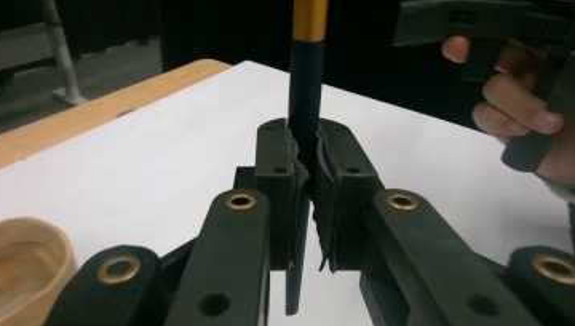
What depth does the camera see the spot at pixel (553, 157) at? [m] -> I'd say 0.264 metres.
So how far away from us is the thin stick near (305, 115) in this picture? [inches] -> The camera is 3.4 inches from the thin stick near (305, 115).
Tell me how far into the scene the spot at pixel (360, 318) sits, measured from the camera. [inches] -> Its depth is about 9.8 inches.
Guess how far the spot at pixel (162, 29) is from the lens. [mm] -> About 1365 millimetres from the camera.
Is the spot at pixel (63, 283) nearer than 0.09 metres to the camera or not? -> no
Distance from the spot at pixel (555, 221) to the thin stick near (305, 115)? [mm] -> It's about 387 millimetres.
